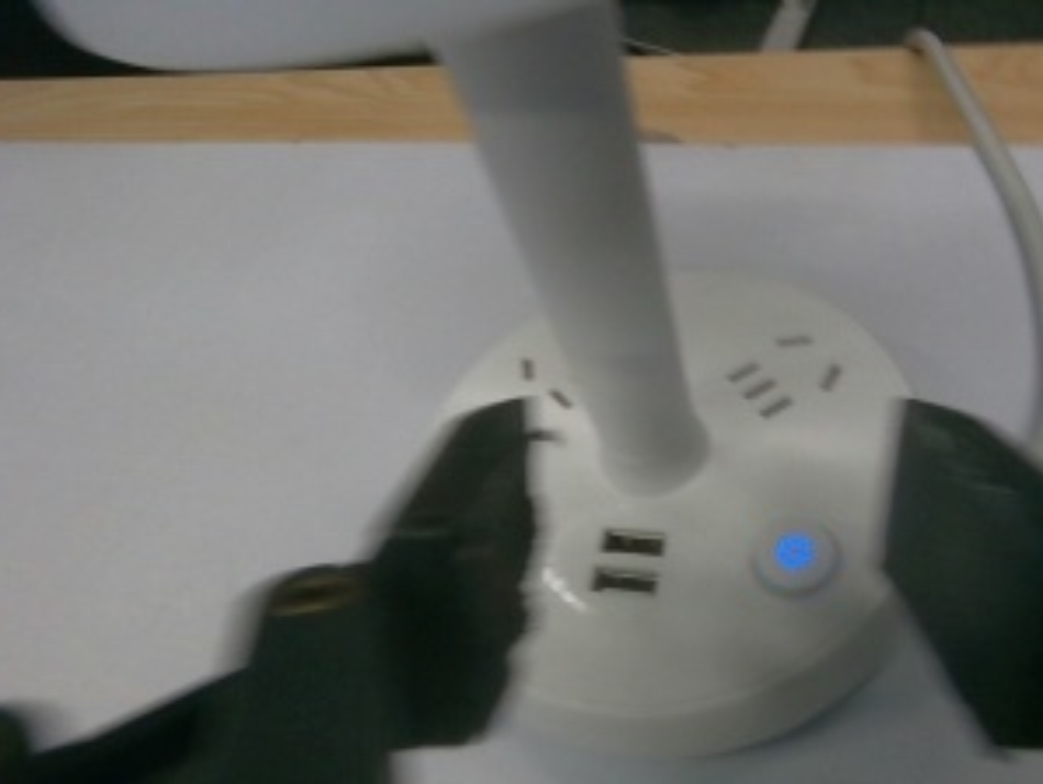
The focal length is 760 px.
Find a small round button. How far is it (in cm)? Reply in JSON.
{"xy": [799, 551], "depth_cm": 14.8}
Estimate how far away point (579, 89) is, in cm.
9.4
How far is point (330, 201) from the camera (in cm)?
31.0
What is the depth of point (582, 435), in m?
0.175
